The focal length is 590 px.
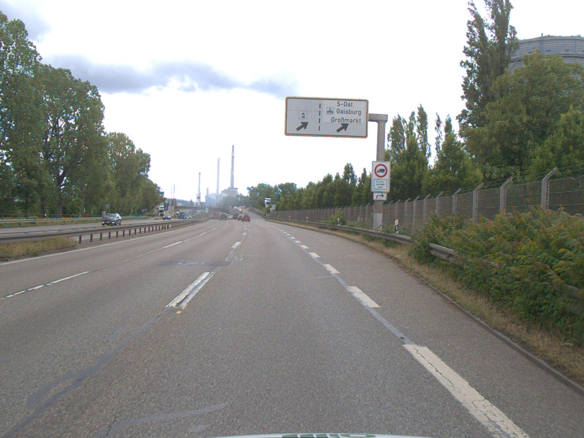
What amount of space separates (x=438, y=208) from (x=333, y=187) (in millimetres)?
52972

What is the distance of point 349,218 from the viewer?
48.0m

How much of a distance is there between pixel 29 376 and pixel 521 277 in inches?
238

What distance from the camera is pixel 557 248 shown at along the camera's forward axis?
731 cm

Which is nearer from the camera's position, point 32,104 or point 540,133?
point 540,133

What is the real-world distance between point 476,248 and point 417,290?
147cm

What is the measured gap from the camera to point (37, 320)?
8.46 metres

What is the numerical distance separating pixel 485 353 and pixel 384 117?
26.5 meters

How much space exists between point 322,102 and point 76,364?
2717cm

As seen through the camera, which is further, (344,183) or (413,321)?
(344,183)

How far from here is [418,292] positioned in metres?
11.7

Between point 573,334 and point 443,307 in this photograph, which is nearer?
point 573,334

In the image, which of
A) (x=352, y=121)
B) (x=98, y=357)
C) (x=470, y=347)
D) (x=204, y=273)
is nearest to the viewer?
(x=98, y=357)

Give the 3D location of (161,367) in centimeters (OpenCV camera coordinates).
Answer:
(-132, 143, 599)

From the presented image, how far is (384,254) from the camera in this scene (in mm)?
23271

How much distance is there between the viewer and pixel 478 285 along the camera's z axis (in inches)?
407

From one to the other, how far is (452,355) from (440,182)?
27.8 m

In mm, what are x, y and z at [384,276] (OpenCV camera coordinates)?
(2331, 1382, 14758)

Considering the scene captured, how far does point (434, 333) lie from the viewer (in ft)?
25.1

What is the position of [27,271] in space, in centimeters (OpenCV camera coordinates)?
(-723, 135, 1618)

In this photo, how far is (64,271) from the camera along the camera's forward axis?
15964 millimetres

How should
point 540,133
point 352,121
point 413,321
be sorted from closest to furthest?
point 413,321
point 352,121
point 540,133

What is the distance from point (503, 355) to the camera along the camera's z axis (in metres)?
6.58
